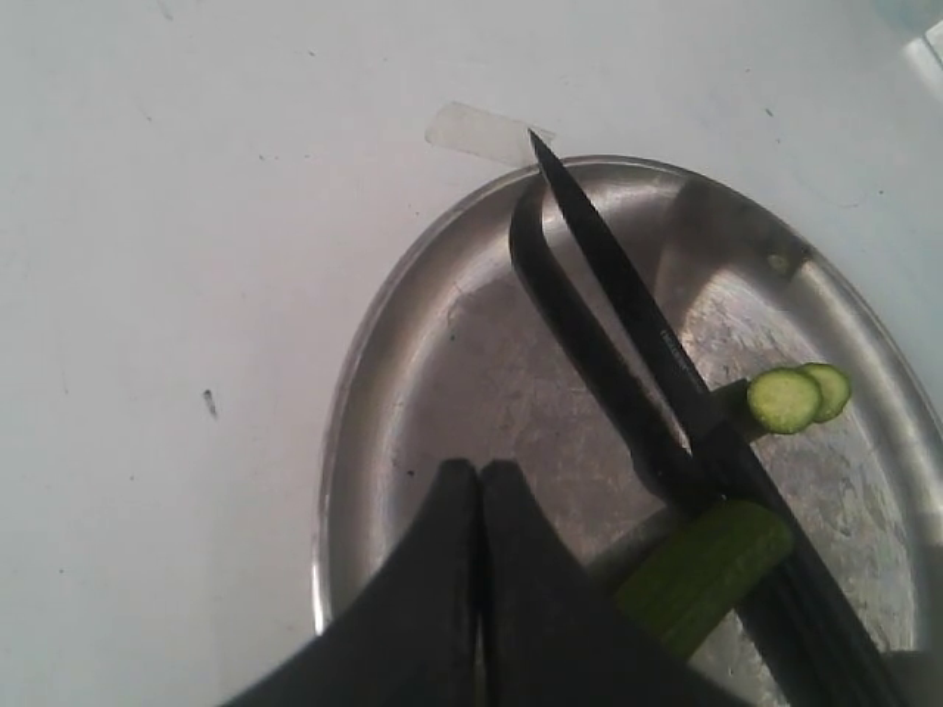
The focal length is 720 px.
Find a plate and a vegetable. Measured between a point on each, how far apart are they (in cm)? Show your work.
Plate: at (457, 371), depth ~ 21.7 cm
Vegetable: at (784, 396), depth ~ 25.2 cm
Difference in the image plane ~ 11.3 cm
Depth difference = 25.2 - 21.7 = 3.5 cm
Straight-line distance = sqrt(difference in the image plane**2 + depth difference**2) = sqrt(11.3**2 + 3.5**2) = 11.8 cm
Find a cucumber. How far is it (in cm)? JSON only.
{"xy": [709, 566], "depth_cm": 20.4}
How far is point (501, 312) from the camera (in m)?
0.23
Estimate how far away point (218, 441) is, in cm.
17.9
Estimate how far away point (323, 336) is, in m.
0.20
